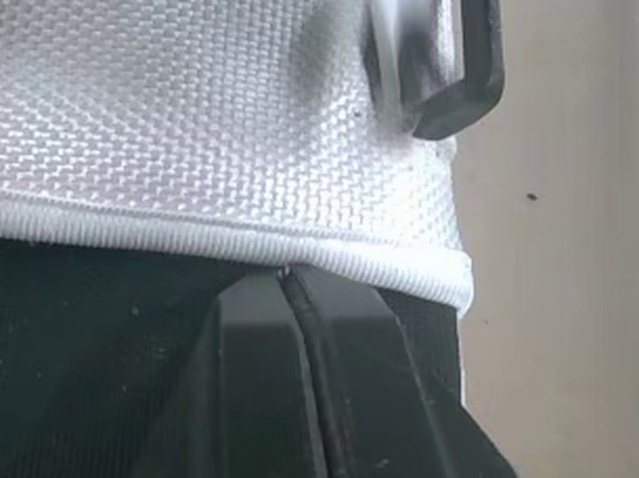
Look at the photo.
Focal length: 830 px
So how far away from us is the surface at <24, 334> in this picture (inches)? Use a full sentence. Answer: The surface at <24, 334> is at a depth of 3.6 inches.
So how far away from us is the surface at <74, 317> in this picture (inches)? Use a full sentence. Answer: The surface at <74, 317> is at a depth of 3.7 inches.
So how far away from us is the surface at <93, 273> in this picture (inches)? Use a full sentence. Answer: The surface at <93, 273> is at a depth of 3.7 inches.
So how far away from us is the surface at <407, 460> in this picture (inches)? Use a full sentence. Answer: The surface at <407, 460> is at a depth of 2.4 inches.
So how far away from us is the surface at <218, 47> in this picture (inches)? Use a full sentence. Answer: The surface at <218, 47> is at a depth of 4.0 inches.
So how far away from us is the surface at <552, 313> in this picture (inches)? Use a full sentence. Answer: The surface at <552, 313> is at a depth of 5.7 inches.
